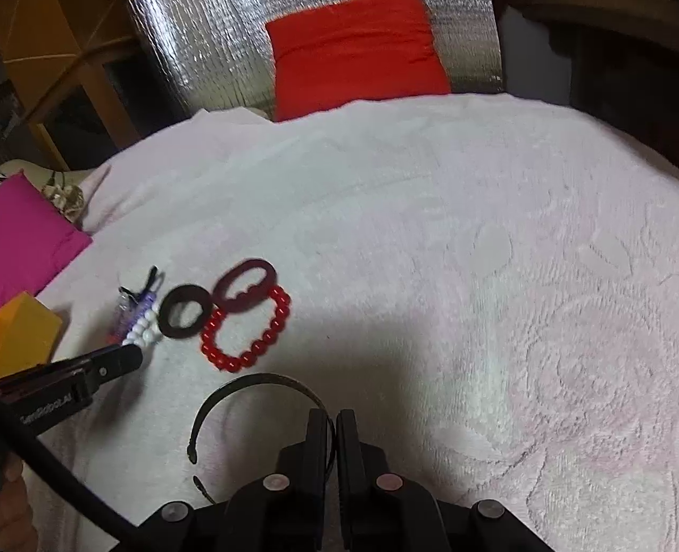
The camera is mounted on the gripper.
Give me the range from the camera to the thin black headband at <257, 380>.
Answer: 16 cm.
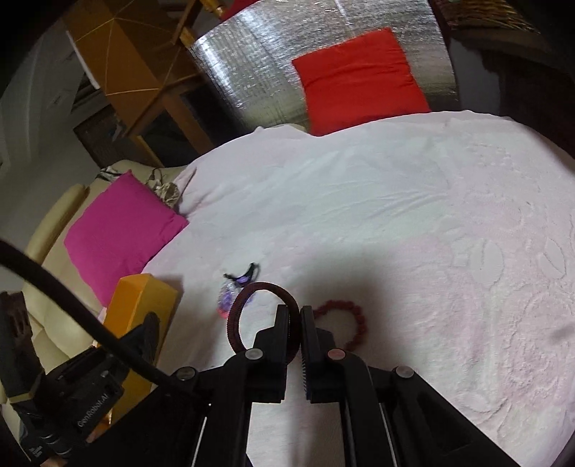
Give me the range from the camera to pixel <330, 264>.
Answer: 24 cm.
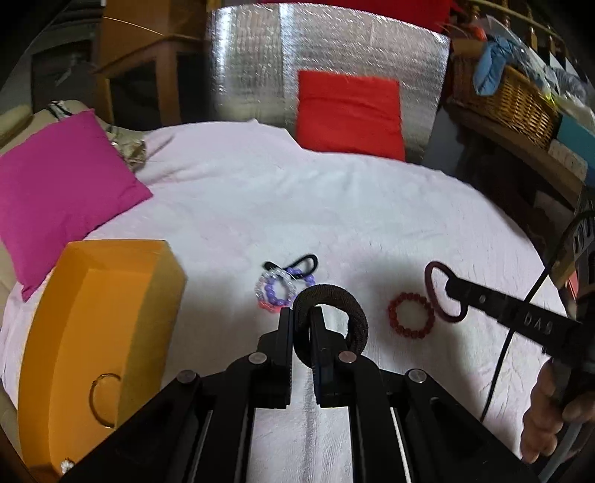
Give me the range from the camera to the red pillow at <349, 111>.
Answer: 68 cm.
